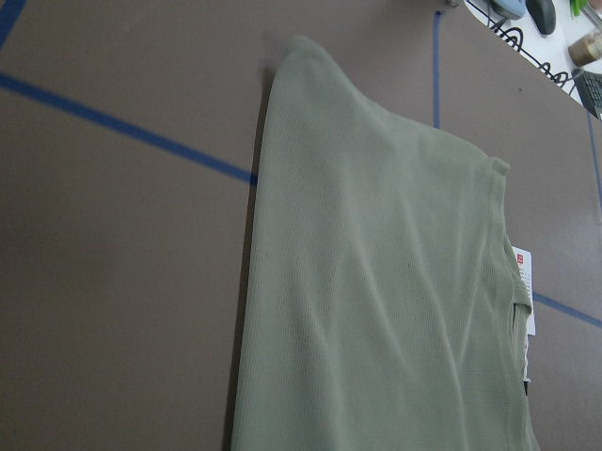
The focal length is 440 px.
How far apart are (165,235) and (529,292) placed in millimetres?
435

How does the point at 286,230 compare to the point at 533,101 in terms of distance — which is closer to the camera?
the point at 286,230

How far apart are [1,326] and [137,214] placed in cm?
9.8

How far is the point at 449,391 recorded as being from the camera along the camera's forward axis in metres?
0.397

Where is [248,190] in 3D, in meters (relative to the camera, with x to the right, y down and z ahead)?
(-0.041, -0.029, 0.337)

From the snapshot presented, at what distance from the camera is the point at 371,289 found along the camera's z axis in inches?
14.77

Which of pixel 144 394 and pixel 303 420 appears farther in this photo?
pixel 303 420

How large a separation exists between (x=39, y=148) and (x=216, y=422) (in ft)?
0.662

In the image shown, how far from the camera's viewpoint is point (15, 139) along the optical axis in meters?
0.258

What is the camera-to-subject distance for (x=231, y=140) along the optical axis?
341 millimetres

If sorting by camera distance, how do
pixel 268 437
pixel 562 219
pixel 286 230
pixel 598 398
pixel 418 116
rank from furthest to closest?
pixel 562 219 → pixel 598 398 → pixel 418 116 → pixel 286 230 → pixel 268 437

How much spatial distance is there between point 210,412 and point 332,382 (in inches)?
3.77

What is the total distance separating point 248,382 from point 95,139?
0.190 metres

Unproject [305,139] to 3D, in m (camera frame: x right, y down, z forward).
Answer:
(0.003, -0.078, 0.383)

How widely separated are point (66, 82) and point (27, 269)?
125 mm

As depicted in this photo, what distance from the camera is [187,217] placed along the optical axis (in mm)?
304

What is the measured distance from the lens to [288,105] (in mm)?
382

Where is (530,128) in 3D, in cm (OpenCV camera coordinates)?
(33.4, -14.6, 63.8)

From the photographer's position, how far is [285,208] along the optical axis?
0.348 metres

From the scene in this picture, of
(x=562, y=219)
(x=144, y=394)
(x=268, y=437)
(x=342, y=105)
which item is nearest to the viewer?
(x=144, y=394)

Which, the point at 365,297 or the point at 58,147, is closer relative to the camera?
the point at 58,147

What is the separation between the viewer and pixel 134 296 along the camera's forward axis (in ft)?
0.890

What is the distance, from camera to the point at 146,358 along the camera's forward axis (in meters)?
0.265
